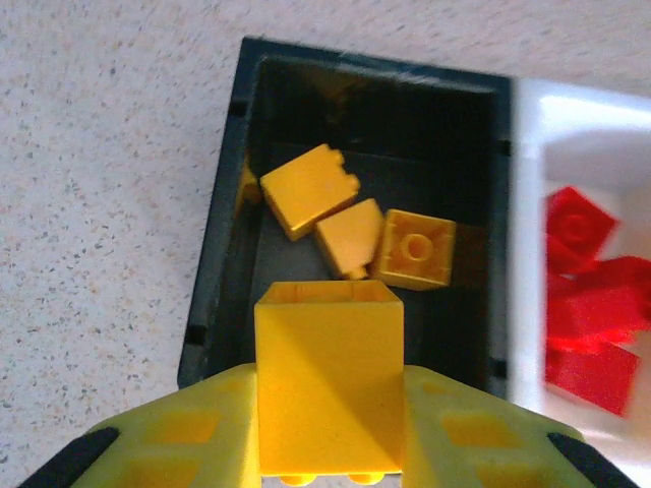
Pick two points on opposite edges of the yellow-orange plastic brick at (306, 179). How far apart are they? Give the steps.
Actual size ≈ 3.3 cm
Edges: (294, 160), (327, 214)
Size in the image = sqrt((327 - 294)^2 + (214 - 160)^2) = 63 px
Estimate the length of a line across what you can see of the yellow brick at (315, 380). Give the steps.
Actual size ≈ 3.0 cm
Edges: (258, 382), (401, 379)
Size in the image = sqrt((401 - 258)^2 + (382 - 379)^2) = 143 px
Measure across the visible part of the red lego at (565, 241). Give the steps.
Actual size ≈ 4.0 cm
Edges: (551, 269), (587, 200)
Size in the image = sqrt((587 - 551)^2 + (269 - 200)^2) = 78 px
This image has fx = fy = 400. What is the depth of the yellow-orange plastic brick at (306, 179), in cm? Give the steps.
Distance = focal length * actual size / size in the image = 400 * 3.3 / 63 = 21.0 cm
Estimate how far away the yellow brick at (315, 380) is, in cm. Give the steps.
Distance = focal length * actual size / size in the image = 400 * 3.0 / 143 = 8.4 cm
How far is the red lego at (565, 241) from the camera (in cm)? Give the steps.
Distance = focal length * actual size / size in the image = 400 * 4.0 / 78 = 20.5 cm
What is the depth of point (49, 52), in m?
0.24
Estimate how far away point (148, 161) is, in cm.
23.3
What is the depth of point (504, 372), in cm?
14.5
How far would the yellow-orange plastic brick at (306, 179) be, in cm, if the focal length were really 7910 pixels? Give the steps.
Distance = focal length * actual size / size in the image = 7910 * 3.3 / 63 = 414.3 cm
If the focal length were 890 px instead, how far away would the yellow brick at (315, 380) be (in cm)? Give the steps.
Distance = focal length * actual size / size in the image = 890 * 3.0 / 143 = 18.7 cm
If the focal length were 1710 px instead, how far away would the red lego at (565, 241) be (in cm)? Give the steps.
Distance = focal length * actual size / size in the image = 1710 * 4.0 / 78 = 87.7 cm
